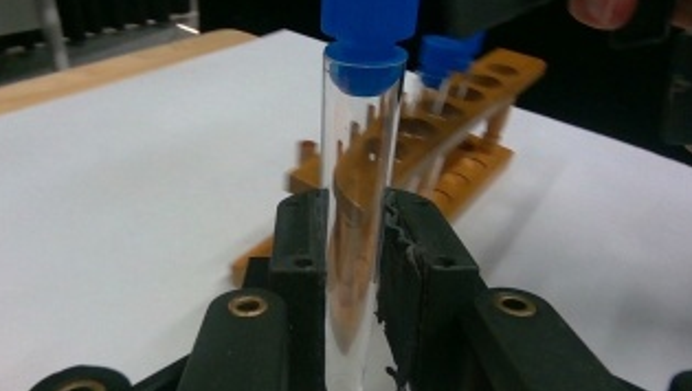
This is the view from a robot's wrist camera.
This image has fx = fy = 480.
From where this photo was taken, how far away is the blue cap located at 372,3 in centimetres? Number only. 6
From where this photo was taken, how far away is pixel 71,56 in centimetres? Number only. 197
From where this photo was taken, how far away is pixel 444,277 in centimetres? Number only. 8
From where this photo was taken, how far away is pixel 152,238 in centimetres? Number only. 27
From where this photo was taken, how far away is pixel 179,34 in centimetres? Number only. 232
